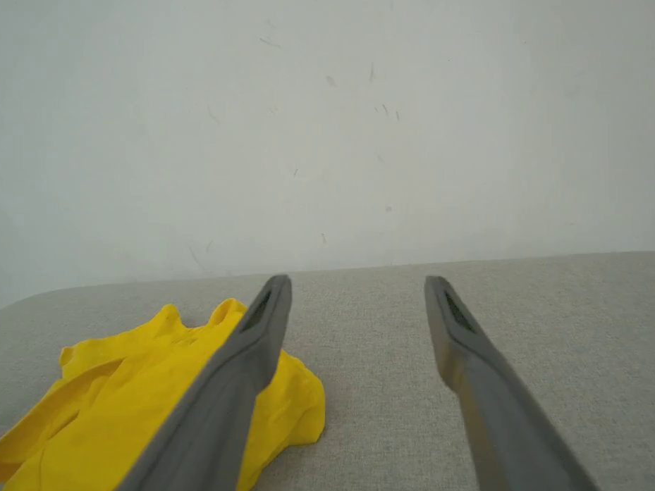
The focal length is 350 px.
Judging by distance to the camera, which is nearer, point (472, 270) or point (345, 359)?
point (345, 359)

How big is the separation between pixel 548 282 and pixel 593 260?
0.10m

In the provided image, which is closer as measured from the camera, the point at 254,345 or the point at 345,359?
the point at 254,345

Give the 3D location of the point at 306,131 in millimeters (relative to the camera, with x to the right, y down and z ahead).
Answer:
(-33, -185, 578)

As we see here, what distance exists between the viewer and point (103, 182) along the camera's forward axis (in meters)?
0.69

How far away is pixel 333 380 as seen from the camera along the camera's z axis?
279 mm

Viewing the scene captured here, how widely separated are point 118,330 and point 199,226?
299 mm

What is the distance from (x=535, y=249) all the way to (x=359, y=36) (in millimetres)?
449

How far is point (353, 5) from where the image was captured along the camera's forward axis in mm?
498

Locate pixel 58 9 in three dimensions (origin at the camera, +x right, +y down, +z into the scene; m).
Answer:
(-0.416, -0.366, 0.577)

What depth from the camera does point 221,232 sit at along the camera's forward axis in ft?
2.24

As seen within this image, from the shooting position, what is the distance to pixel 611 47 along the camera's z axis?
448mm

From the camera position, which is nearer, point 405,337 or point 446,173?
point 405,337

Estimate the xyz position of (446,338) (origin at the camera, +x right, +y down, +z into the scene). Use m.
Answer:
(0.030, 0.023, 0.082)

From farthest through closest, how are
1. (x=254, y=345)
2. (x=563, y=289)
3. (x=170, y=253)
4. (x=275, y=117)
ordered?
(x=170, y=253) > (x=275, y=117) > (x=563, y=289) > (x=254, y=345)

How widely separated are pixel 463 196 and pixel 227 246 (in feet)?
1.47

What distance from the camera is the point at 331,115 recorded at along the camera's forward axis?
22.09 inches

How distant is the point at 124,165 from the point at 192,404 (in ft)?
2.32

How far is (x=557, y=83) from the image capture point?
47.9cm

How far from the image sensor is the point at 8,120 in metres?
0.67

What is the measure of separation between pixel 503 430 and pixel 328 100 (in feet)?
1.83

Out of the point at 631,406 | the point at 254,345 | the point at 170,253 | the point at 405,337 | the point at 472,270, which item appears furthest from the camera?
the point at 170,253

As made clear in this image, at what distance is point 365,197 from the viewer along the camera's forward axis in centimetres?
60.2
